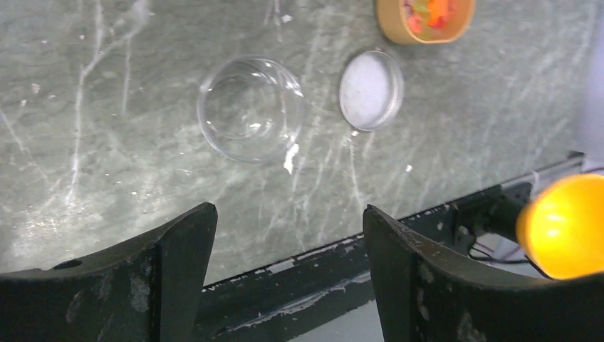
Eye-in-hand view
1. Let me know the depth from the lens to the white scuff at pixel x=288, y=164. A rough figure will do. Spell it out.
Thirty-three centimetres
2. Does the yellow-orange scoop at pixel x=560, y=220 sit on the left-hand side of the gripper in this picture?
No
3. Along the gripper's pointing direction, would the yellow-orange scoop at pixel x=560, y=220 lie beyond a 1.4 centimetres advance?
Yes
